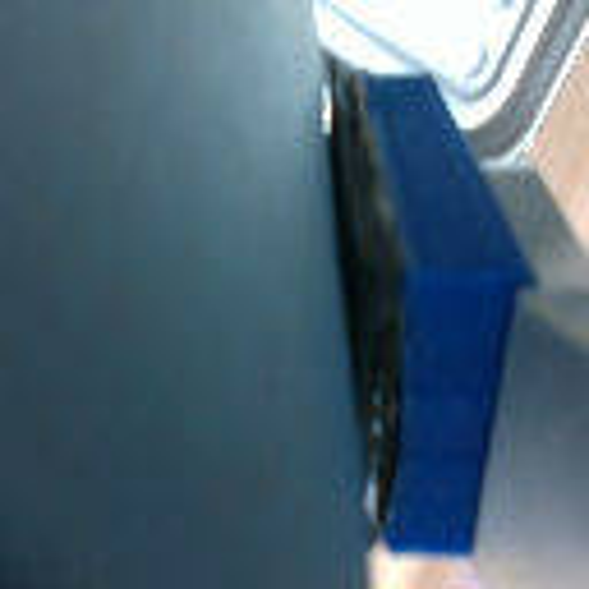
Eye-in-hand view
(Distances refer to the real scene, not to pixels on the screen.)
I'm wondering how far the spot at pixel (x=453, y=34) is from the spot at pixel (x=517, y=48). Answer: about 0.042 meters
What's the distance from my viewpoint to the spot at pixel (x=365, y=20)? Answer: about 0.378 meters
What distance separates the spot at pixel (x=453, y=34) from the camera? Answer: about 0.385 meters
